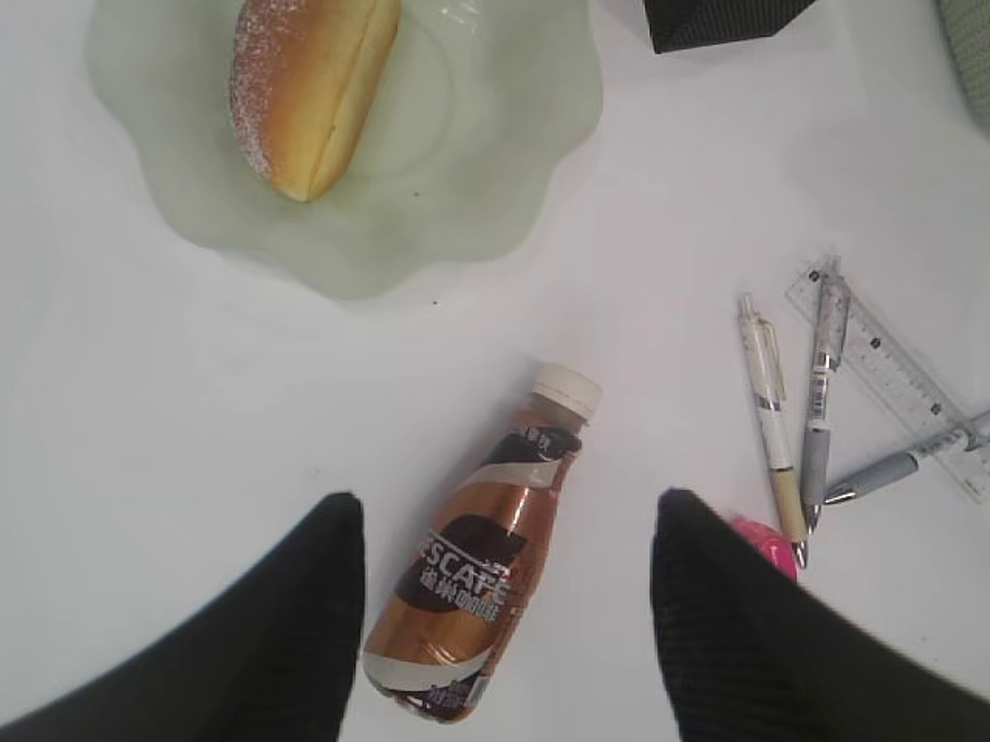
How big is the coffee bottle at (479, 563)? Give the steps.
Real size: about 16.3 cm
Edge pixels: (404, 706), (579, 375)
Size in the image = sqrt((579 - 404)^2 + (706 - 375)^2) = 374 px
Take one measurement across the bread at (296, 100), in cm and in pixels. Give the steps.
Real size: about 6.0 cm
Edge pixels: (231, 100), (372, 100)
Size in the image = 372 - 231 = 141 px
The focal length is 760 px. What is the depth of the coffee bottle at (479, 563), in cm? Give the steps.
Depth = focal length * real size / size in the image = 760 * 16.3 / 374 = 33.1 cm
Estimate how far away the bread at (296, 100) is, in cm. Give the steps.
Depth = focal length * real size / size in the image = 760 * 6.0 / 141 = 32.3 cm
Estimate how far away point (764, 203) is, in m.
0.416
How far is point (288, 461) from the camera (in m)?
0.371
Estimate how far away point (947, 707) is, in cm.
6.6
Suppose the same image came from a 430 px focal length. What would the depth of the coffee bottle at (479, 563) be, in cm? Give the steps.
Depth = focal length * real size / size in the image = 430 * 16.3 / 374 = 18.7 cm
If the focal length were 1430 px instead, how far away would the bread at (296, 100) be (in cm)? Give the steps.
Depth = focal length * real size / size in the image = 1430 * 6.0 / 141 = 60.9 cm
